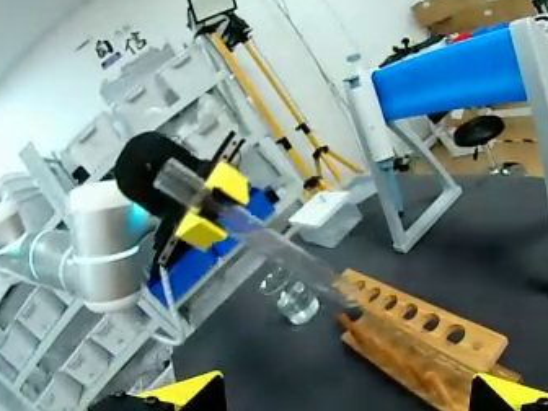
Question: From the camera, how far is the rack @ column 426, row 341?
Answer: About 0.25 meters.

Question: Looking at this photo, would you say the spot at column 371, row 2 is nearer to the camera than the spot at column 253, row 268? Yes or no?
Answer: No.

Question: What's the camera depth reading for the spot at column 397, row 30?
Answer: About 2.85 meters.

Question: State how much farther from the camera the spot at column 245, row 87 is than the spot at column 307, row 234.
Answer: About 1.07 meters.

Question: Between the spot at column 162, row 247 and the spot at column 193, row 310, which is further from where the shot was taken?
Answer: The spot at column 193, row 310.

